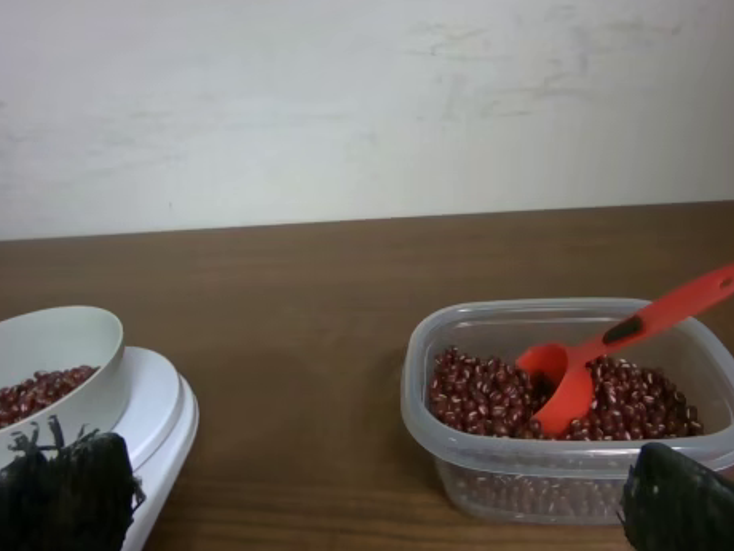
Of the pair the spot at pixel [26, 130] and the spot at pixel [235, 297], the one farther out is the spot at pixel [26, 130].
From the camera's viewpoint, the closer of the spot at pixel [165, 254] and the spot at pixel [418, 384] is the spot at pixel [418, 384].
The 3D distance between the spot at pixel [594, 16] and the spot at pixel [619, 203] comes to 204 millimeters.
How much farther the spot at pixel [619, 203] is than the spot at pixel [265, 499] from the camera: 286 millimeters.
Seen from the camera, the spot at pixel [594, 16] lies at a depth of 490 millimeters.
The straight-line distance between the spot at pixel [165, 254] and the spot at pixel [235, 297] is 163 millimeters.
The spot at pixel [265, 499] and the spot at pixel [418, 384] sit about 117 millimeters from each other.
